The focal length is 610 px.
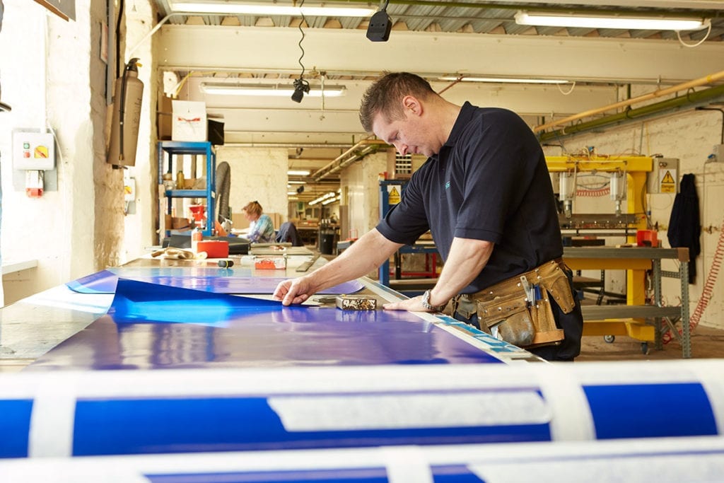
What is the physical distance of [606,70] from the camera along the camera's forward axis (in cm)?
702

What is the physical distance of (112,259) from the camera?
4.43 meters

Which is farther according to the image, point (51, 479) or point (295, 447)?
point (295, 447)

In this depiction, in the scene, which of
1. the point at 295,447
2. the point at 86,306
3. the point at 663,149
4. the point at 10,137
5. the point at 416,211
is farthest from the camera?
the point at 663,149

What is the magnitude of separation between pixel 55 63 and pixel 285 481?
12.8 feet

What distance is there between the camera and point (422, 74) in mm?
6988

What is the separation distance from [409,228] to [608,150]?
9.60 metres

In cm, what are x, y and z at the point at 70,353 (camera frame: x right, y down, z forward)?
(-52, 20, 107)

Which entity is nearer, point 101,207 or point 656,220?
point 101,207

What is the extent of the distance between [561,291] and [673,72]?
6.56 m

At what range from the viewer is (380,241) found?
2.28m

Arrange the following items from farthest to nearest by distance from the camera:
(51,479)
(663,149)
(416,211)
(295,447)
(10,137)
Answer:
(663,149)
(10,137)
(416,211)
(295,447)
(51,479)

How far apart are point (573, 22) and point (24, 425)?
564 cm

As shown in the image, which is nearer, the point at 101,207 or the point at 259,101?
the point at 101,207

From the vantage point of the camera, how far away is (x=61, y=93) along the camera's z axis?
3713 mm

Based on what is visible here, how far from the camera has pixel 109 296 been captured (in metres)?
1.93

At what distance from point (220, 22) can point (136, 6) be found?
158 cm

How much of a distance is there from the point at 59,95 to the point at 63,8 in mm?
1521

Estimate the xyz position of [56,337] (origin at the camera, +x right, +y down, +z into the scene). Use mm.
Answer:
(-629, 198, 1249)

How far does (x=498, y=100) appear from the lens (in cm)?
937

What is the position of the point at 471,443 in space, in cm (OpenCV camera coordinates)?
(11, 21, 63)

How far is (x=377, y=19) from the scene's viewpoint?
4863 mm

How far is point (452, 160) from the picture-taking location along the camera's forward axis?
75.4 inches
